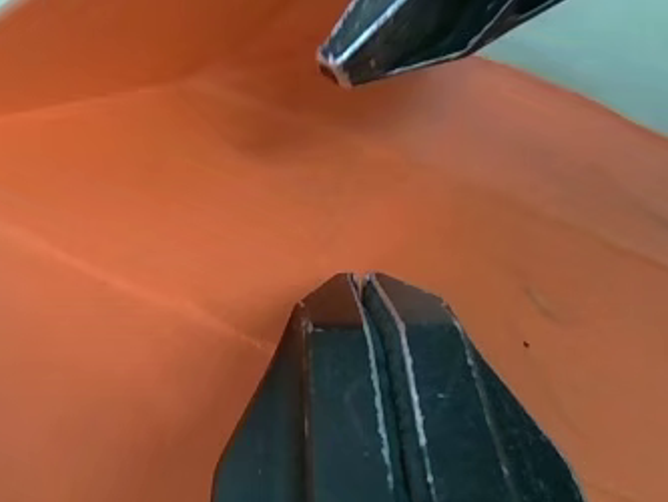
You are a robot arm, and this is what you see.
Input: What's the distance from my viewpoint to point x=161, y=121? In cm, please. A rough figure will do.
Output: 12
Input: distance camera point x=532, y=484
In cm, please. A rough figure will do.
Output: 6
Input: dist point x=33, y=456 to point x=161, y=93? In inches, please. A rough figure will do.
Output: 2
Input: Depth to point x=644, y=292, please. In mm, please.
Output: 120
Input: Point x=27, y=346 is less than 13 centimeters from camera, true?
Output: yes
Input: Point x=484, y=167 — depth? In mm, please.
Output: 130
